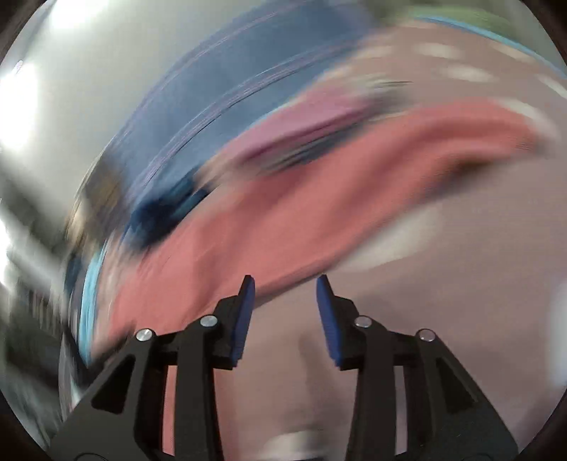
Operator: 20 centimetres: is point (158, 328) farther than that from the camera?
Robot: yes
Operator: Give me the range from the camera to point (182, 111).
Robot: 80.7 centimetres
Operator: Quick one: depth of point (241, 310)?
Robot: 9.0 centimetres
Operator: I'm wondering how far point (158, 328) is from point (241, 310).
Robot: 23.5 centimetres
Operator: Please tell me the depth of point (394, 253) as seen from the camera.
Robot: 12.7 centimetres
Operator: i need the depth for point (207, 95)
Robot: 77.5 centimetres
